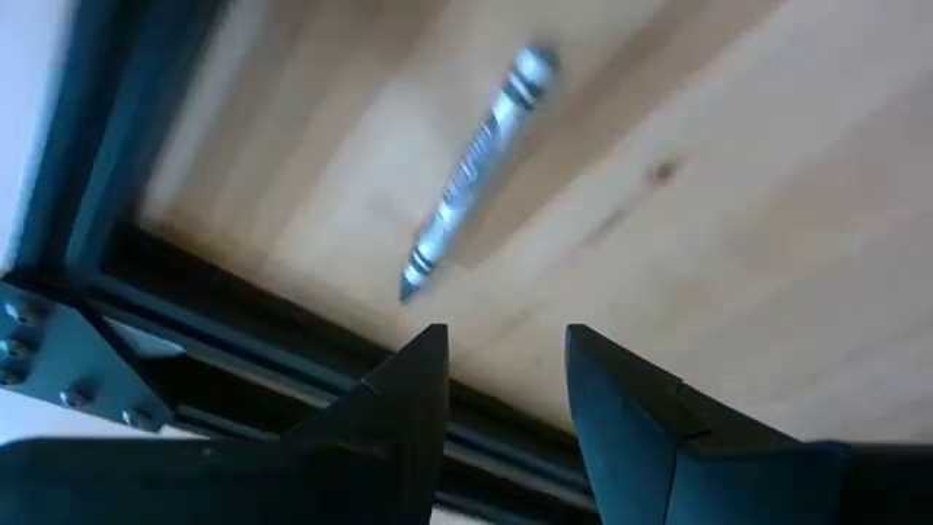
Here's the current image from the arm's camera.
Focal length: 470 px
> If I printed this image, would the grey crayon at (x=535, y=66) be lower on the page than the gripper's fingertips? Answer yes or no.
No
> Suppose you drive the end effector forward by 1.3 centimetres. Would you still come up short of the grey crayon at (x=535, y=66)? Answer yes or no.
Yes
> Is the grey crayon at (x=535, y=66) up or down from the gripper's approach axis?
Up
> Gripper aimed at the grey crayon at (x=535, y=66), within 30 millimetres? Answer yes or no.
No
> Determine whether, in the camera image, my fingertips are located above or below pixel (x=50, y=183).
Below
